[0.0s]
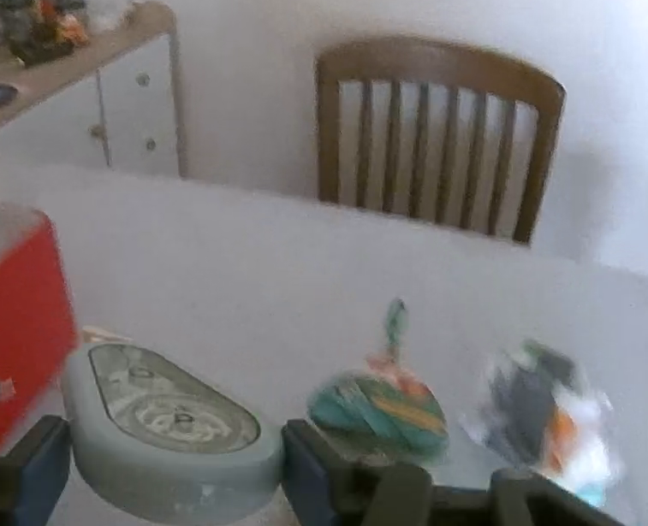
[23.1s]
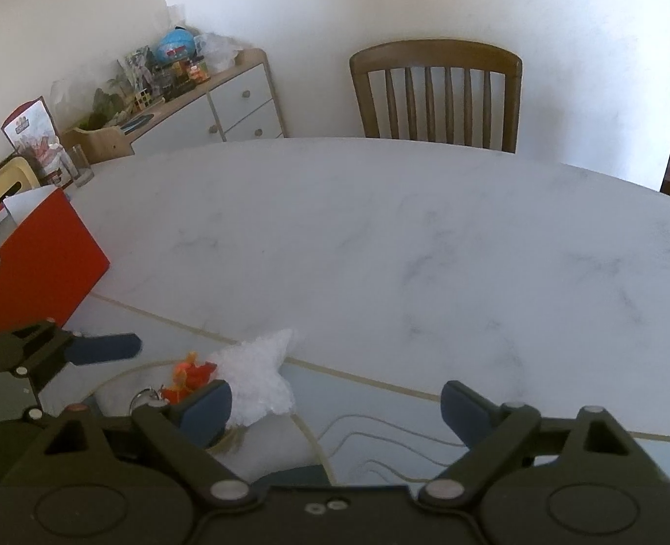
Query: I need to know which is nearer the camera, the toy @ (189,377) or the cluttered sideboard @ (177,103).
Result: The toy
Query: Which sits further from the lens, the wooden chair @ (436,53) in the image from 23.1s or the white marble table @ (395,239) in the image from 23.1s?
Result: The wooden chair
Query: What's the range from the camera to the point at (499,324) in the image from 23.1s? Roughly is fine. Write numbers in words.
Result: Twenty centimetres
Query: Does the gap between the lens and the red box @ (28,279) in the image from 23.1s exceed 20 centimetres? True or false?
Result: True
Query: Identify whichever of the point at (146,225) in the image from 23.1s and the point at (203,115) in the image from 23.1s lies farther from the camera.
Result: The point at (203,115) in the image from 23.1s
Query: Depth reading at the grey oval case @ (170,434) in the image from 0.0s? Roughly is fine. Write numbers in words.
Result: Twelve centimetres
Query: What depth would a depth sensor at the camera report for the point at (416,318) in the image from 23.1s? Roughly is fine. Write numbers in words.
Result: Twenty-two centimetres
